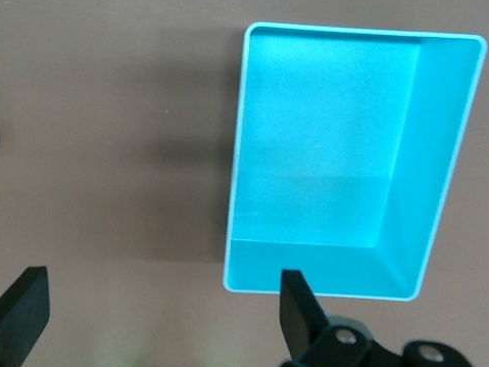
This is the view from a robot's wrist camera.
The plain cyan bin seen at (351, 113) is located four hundred twenty-two millimetres from the end effector's fingertips.
